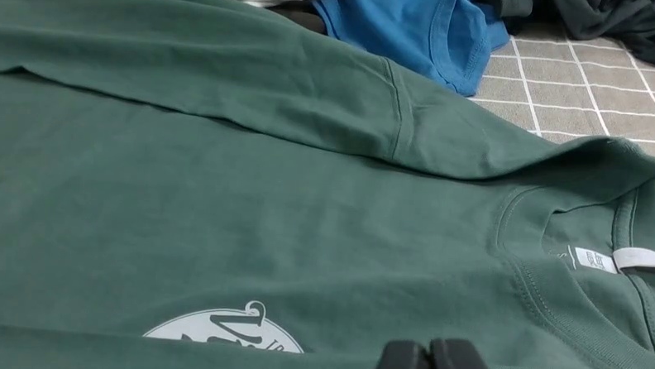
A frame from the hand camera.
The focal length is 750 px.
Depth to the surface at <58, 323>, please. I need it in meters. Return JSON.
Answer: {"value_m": 0.326}
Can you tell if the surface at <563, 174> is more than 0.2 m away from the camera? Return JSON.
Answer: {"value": true}
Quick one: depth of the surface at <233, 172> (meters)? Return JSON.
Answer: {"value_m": 0.428}
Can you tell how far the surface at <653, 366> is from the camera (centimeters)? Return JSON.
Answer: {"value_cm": 30.7}
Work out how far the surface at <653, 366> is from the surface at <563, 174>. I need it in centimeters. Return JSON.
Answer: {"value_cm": 14.5}
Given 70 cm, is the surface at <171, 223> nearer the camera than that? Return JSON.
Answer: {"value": true}
